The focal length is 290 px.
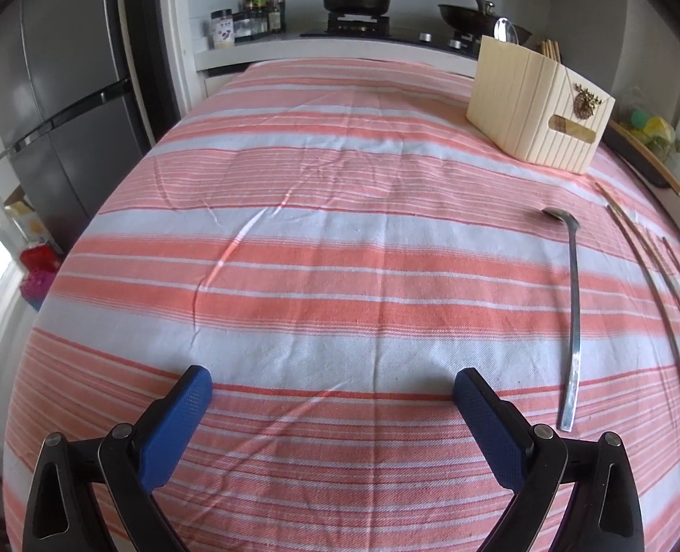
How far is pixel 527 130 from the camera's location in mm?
223

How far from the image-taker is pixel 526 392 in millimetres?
104

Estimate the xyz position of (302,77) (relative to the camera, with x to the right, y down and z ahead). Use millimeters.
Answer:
(-57, -323, 385)

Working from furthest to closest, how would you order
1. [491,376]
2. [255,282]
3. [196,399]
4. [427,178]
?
[427,178]
[255,282]
[491,376]
[196,399]

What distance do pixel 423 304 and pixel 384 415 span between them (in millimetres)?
56

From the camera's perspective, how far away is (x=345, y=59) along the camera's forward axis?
1.665ft

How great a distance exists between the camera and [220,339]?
0.382ft

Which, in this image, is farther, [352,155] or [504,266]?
[352,155]

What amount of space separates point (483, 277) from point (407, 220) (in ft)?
0.186

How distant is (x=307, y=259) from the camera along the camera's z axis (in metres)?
0.147

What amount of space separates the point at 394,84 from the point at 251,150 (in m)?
0.307

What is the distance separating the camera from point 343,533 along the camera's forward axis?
7.0 centimetres

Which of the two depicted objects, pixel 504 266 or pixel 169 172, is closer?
pixel 504 266

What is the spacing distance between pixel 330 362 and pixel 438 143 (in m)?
0.228

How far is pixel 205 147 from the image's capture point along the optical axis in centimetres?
22.6

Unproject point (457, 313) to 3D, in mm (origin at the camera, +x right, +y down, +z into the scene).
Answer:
(57, 18, 130)

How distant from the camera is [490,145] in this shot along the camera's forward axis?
260 millimetres

